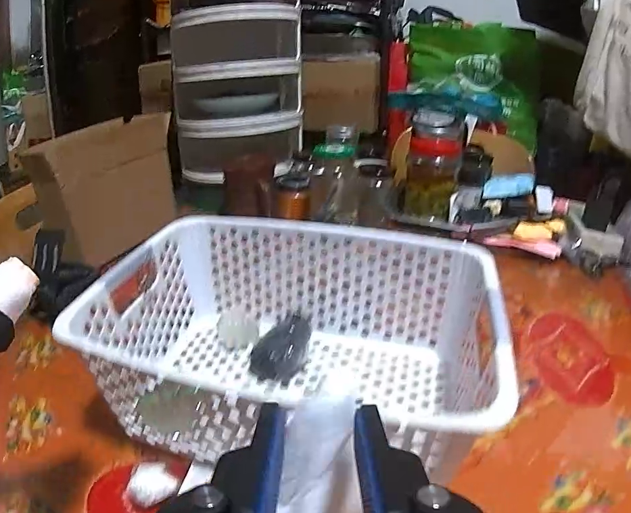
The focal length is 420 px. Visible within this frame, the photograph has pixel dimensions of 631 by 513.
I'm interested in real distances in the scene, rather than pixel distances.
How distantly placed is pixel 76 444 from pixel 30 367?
0.148m

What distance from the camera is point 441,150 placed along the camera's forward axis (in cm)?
64.3

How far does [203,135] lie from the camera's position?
0.691 m

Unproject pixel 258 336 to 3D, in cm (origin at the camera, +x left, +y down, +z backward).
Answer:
(5.8, 8.1, -41.8)

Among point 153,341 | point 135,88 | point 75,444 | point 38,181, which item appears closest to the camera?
point 75,444

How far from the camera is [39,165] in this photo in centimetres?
48.0

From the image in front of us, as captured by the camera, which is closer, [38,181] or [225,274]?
[225,274]

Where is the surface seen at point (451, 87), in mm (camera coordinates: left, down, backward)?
(-359, -461, -1013)

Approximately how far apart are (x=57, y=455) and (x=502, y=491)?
1.242ft

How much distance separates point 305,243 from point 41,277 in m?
0.357

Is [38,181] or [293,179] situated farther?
[293,179]

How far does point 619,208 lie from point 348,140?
0.653m

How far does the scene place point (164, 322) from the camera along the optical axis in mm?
387

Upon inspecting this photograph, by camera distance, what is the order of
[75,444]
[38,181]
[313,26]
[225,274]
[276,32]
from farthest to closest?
[313,26], [276,32], [38,181], [225,274], [75,444]

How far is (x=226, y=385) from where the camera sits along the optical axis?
207 mm

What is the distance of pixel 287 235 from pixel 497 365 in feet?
0.769

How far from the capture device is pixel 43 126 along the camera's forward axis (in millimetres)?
1370

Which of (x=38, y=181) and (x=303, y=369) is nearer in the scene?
(x=303, y=369)

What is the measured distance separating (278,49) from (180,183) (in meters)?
0.352

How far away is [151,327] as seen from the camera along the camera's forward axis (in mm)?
365

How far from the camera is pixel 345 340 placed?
41.5cm

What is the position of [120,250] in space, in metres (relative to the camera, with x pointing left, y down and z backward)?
(0.308, -0.017, -0.609)

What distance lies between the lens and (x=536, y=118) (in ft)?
3.355
